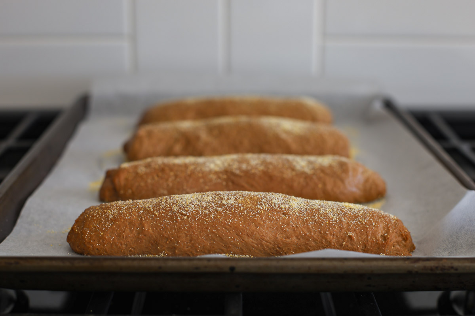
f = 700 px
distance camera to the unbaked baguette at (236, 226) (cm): 45.2
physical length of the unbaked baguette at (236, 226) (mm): 220
